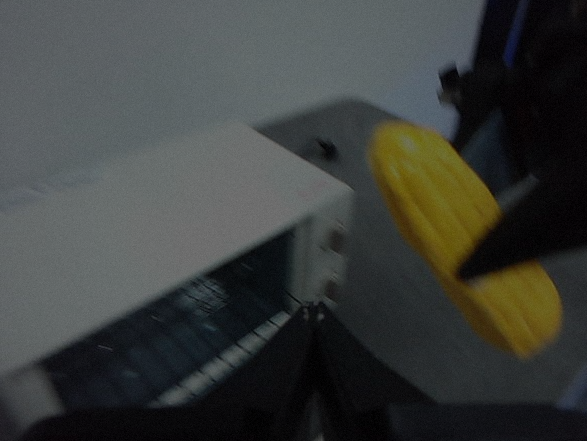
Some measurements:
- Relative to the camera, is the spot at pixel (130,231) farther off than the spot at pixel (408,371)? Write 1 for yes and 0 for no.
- 0
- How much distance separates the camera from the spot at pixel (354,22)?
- around 105.2 cm
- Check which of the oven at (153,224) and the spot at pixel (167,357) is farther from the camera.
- the spot at pixel (167,357)
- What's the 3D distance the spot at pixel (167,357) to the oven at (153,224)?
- around 16.7 cm
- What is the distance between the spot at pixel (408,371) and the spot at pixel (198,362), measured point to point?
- around 25.2 cm
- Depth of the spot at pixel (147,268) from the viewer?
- around 38.9 cm
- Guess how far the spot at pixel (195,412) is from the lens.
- around 5.7 cm
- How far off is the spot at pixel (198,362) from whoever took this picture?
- around 50.1 cm
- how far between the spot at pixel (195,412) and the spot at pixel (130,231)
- around 39.4 cm
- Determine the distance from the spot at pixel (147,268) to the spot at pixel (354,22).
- around 86.5 cm
